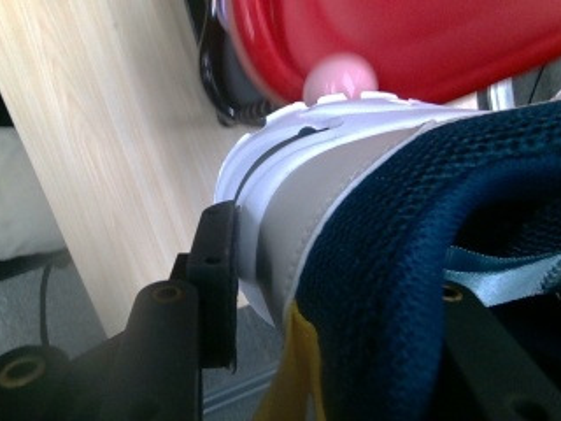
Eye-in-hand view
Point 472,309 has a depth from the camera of 7.1 cm.
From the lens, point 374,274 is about 6.5 cm away.
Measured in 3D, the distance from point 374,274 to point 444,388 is 2.0 cm.
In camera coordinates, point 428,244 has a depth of 6.5 cm.
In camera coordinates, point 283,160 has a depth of 11.9 cm.
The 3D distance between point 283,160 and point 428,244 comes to 6.2 cm.
